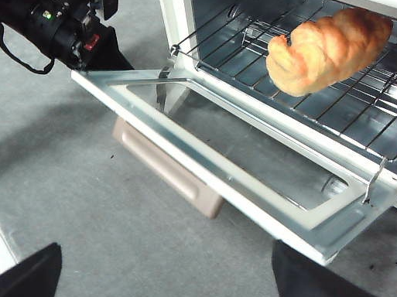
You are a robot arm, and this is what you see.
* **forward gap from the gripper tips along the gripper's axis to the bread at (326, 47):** 21 cm.
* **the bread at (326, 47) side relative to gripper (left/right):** Right.
